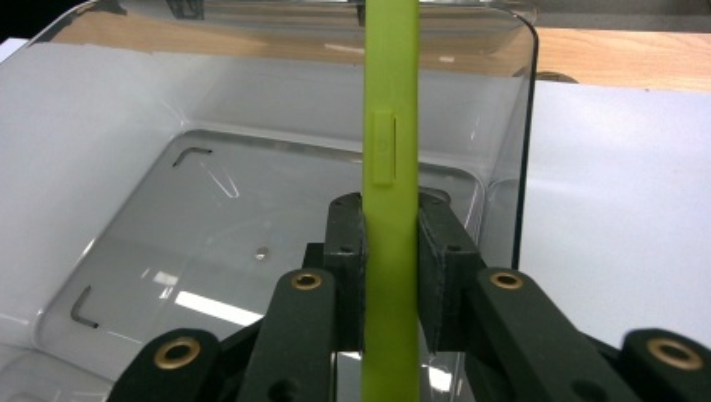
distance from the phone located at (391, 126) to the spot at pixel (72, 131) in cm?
20.8 centimetres

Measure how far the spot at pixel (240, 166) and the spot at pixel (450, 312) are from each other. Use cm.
20.7 centimetres

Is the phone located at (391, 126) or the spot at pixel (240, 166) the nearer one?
the phone located at (391, 126)

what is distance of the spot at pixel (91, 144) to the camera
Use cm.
21.3 centimetres

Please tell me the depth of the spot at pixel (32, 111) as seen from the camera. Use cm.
18.2 centimetres

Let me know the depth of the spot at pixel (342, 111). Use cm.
25.5 centimetres

